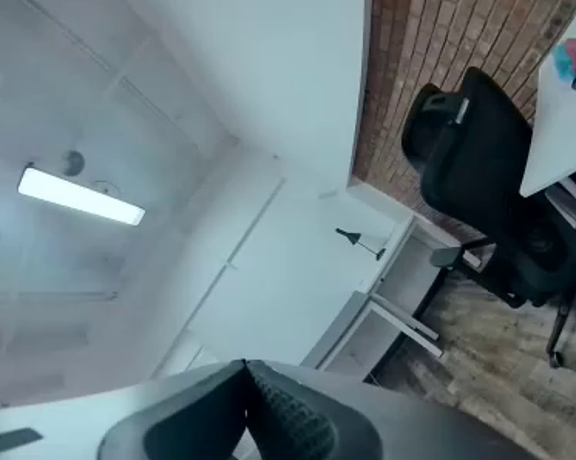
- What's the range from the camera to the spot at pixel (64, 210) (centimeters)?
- 152.1 centimeters from the camera.
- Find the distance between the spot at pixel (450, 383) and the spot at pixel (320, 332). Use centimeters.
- Roughly 127.6 centimeters.
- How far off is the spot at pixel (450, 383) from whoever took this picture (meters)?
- That's 1.142 meters.
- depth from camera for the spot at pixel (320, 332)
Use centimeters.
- Close to 221.9 centimeters.
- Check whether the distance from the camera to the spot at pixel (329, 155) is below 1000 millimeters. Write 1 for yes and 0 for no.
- 0
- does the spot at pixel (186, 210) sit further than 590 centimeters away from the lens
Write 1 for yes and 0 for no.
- 0
